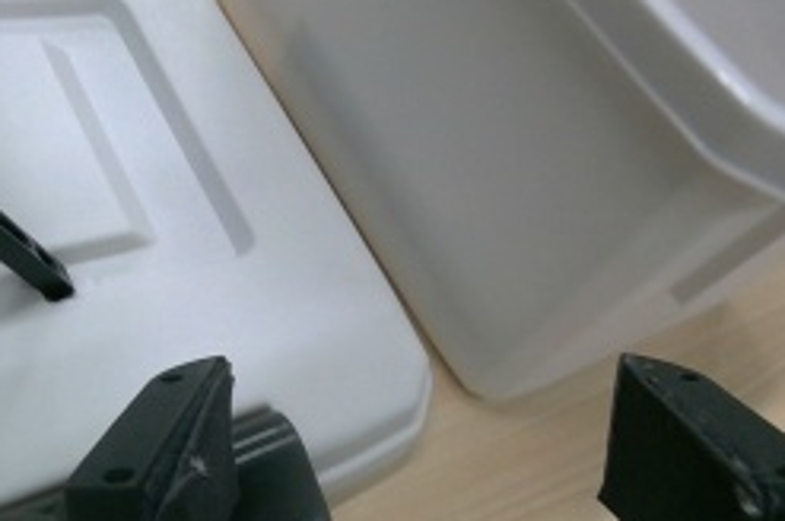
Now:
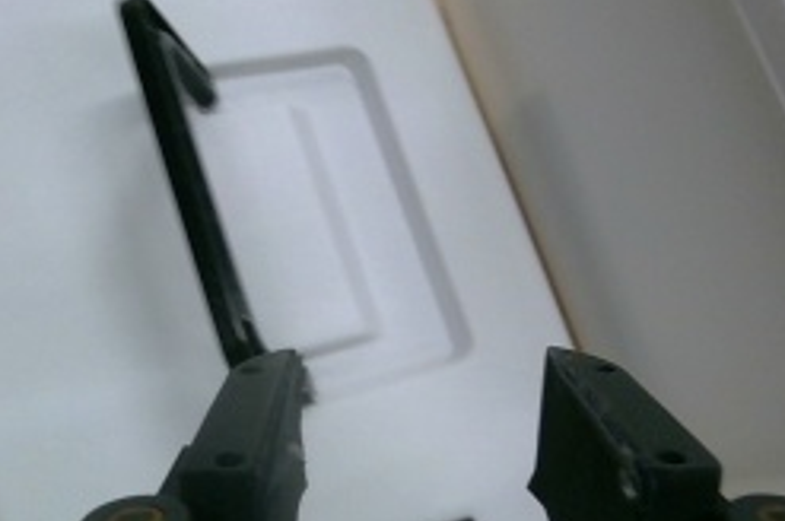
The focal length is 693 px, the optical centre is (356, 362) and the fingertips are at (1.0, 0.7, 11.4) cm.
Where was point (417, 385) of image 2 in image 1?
[195, 280]
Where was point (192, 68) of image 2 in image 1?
out of view
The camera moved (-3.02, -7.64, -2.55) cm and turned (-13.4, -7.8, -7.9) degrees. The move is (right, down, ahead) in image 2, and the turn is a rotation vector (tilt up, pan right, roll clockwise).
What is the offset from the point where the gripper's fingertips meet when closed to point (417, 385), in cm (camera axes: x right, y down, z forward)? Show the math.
In image 1: (195, 280)
Lens distortion: small
Corrected for the turn = (195, 280) rotated by (13.4, 7.8, 7.9) degrees = (310, 96)
Shift in y = 96 - 385 = -289 px
Pixels from centre = 96 - 362 = -266 px
Depth = (focal length * move down - pixels from centre * move ahead) / shift = (693 * (-7.64) - (-266) * (-2.55)) / (-289) = (-5294.52 - 678.3) / (-289) = -5972.82 / (-289) = 20.7 cm
Right of the camera = (x - centre x) * depth / focal length = (417 - 356) * 20.7 / 693 = 1.8 cm
Down from the camera = (y - centre y) * depth / focal length = (385 - 362) * 20.7 / 693 = 0.7 cm
Offset = (right, down, depth) - fingertips = (1.8, 0.7, 20.7) - (1.0, 0.7, 11.4) = (0.8, 0.0, 9.3) cm
Between the fingers? no
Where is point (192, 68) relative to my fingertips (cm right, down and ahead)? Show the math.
In image 1: out of view, so can't triangulate
Depth ≈ 19.6 cm
Right of the camera = (x - centre x) * depth / focal length = (192 - 356) * 19.6 / 693 = -4.6 cm
Down from the camera = (y - centre y) * depth / focal length = (68 - 362) * 19.6 / 693 = -8.3 cm
Offset = (right, down, depth) - fingertips = (-4.6, -8.3, 19.6) - (1.0, 0.7, 11.4) = (-5.6, -9.0, 8.2) cm
Between the fingers? no
